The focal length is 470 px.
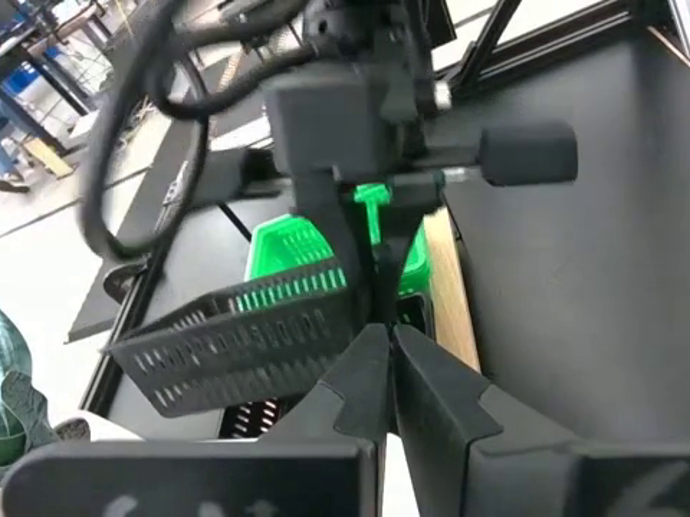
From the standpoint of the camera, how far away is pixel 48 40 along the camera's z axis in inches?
141.73

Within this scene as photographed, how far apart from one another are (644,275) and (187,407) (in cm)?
34.3

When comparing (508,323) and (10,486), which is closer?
(10,486)

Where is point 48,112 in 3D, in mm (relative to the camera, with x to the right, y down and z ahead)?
(-2576, -1265, 4033)

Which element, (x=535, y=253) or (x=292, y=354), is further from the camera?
(x=535, y=253)

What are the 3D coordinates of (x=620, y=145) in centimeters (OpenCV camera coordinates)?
(26.8, -11.0, 44.9)

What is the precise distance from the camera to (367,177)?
20.0 cm

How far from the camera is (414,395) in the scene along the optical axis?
3.19 inches

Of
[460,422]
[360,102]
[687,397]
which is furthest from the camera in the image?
[687,397]

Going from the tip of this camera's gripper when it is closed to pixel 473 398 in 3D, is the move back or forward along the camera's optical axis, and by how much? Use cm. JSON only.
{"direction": "back", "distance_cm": 4.1}

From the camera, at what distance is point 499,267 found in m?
0.423

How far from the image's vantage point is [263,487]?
3.6 centimetres

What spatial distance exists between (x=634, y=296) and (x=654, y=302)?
1.4cm

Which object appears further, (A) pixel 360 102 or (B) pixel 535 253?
(B) pixel 535 253

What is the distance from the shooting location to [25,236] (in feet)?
11.053

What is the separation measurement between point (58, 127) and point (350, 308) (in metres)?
4.720

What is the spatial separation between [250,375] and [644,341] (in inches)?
10.84

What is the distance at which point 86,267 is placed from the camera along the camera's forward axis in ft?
8.565

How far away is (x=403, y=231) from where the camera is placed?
8.94 inches

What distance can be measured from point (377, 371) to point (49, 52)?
14.882 ft

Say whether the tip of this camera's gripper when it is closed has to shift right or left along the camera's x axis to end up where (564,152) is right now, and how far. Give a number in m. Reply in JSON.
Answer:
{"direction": "right", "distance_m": 0.081}

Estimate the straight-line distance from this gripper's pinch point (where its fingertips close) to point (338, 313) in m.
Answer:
0.120

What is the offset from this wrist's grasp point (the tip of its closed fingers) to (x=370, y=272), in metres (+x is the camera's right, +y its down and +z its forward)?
(0.002, -0.013, 0.130)

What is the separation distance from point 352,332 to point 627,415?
0.208 metres

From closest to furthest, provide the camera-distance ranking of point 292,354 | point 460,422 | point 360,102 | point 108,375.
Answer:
point 460,422
point 360,102
point 292,354
point 108,375

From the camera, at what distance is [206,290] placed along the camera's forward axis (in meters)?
0.601

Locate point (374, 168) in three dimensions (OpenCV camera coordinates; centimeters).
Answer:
(1.2, -3.8, 19.7)
